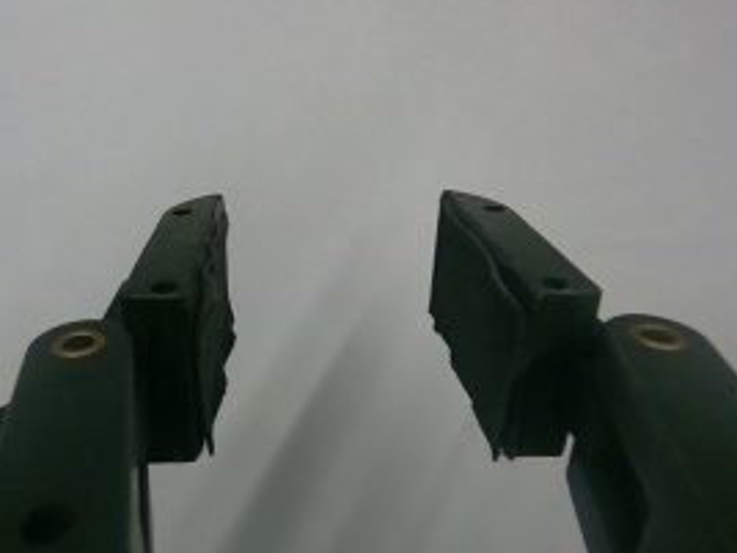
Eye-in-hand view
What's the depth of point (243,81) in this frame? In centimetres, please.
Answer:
The depth is 18.7 cm.
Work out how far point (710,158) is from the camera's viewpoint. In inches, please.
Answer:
It's 7.8 in away.
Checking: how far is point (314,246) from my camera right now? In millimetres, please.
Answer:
It's about 162 mm away.
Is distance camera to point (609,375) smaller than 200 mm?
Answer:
Yes
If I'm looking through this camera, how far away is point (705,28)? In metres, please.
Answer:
That's 0.231 m.
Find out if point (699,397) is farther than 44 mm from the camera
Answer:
Yes
